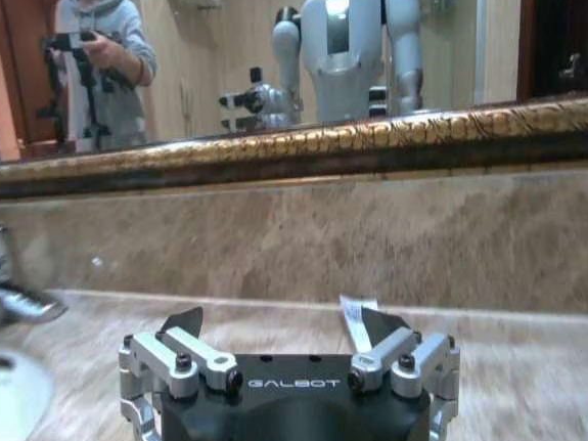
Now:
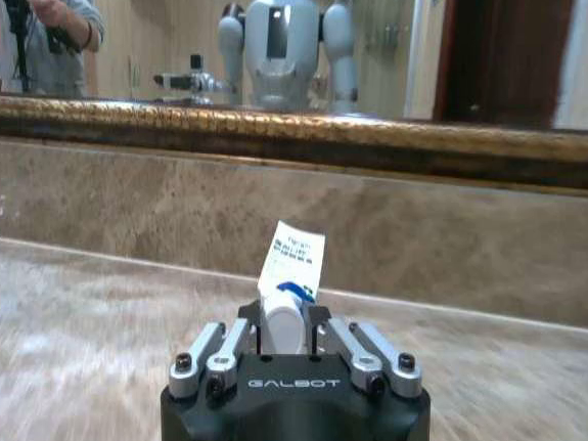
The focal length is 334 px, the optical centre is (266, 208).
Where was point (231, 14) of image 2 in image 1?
[285, 18]
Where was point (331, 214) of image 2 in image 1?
[474, 224]
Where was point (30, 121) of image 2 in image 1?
[127, 173]
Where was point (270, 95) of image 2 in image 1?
[334, 93]
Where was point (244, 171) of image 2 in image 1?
[362, 189]
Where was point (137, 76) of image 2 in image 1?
[189, 100]
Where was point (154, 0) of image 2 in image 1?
[200, 22]
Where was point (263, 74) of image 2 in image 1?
[325, 72]
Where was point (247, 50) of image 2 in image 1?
[305, 51]
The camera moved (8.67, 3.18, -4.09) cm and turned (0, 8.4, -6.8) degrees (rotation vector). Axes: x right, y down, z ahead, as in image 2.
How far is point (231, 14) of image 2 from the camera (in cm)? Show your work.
In image 1: (285, 18)
Lens distortion: small, but non-square pixels can throw off triangulation
Depth ≈ 118.6 cm
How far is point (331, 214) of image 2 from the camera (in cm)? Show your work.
In image 1: (474, 224)
Lens distortion: small
With the camera's turn undone = (474, 224) rotated by (0, -8.4, 6.8) degrees = (408, 243)
Parallax in x = 408 - 331 = 77 px
Pixels from centre = 408 - 266 = 142 px
Depth = (focal length · move right - pixels from centre · move ahead) / parallax = (334 · 8.67 - 142 · (-4.09)) / 77 = (2895.78 - (-580.78)) / 77 = 3476.56 / 77 = 45.2 cm
